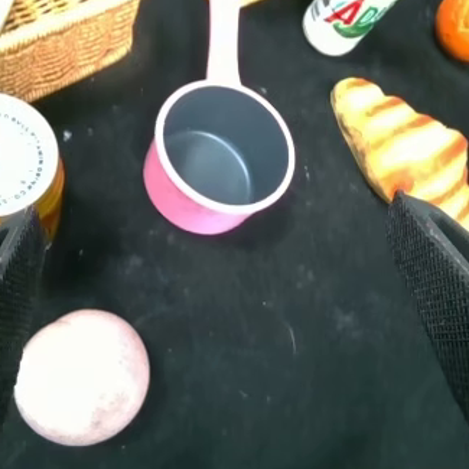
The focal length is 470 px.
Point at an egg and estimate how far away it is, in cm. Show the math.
Position in the image: (85, 370)
Opposite edges: (66, 445), (100, 311)
Apparent size = √((100 - 66)² + (445 - 311)²) = 138 px
Real size ≈ 6.6 cm
Distance = focal length · real size / apparent size = 470 · 6.6 / 138 = 22.5 cm
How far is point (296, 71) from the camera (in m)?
0.38
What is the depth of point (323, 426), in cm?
29.6
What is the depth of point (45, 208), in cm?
21.3
